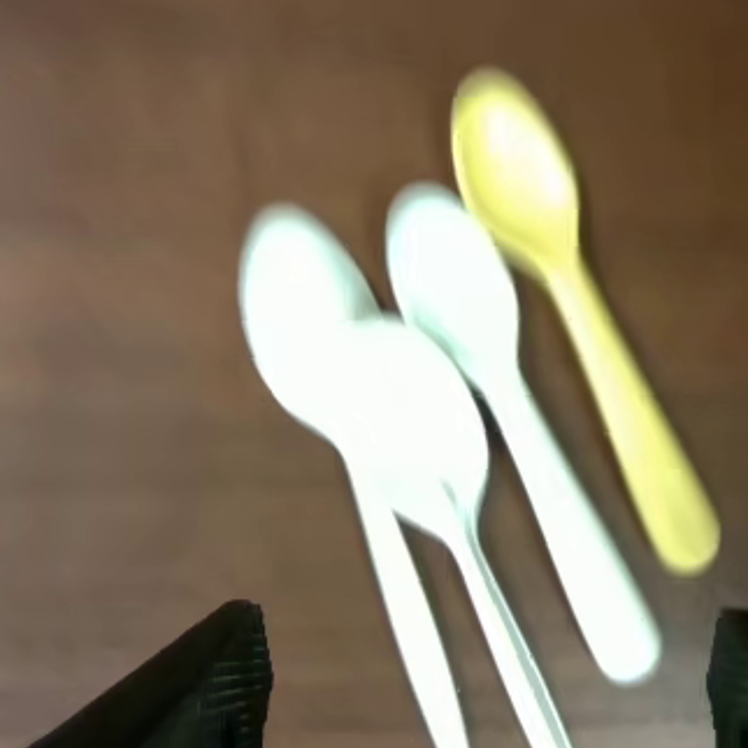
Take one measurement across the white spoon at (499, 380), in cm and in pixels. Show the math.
True span ≈ 16.8 cm
Edge pixels: (405, 192), (648, 678)
Span in the image = √((648 - 405)² + (678 - 192)²) = 543 px
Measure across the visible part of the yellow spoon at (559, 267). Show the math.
True span ≈ 16.8 cm
Edge pixels: (466, 79), (708, 564)
Span in the image = √((708 - 466)² + (564 - 79)²) = 542 px
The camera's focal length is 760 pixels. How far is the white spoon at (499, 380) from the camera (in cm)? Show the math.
Depth = focal length · true span / span in the image = 760 · 16.8 / 543 = 23.5 cm
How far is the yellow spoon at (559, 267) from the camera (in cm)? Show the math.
Depth = focal length · true span / span in the image = 760 · 16.8 / 542 = 23.6 cm
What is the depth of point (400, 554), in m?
0.22
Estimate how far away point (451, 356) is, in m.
0.22
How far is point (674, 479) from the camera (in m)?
0.24
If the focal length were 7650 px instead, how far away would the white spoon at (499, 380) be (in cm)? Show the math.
Depth = focal length · true span / span in the image = 7650 · 16.8 / 543 = 236.7 cm
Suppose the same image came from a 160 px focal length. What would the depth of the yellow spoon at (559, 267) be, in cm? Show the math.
Depth = focal length · true span / span in the image = 160 · 16.8 / 542 = 5.0 cm
